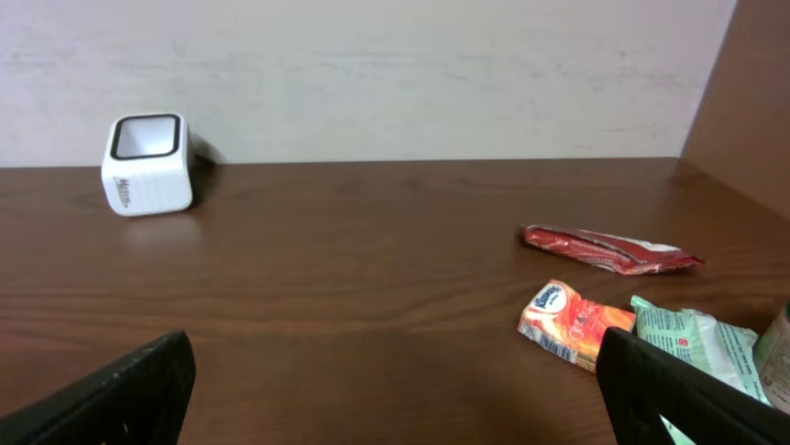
Which way must you shift to be aligned with the orange packet located at x=562, y=324: left or right?
Answer: right
Do I correct left or right to get aligned with the green-white pouch located at x=691, y=344?
Answer: right
Would a 89 mm advance of the TCP along its approach vector fall short of the orange packet located at x=562, y=324? (yes/no)
Answer: yes
Along the gripper's pointing direction, how far is the fingertip plane from the green-white pouch located at x=691, y=344, in millimetres?
Answer: 145
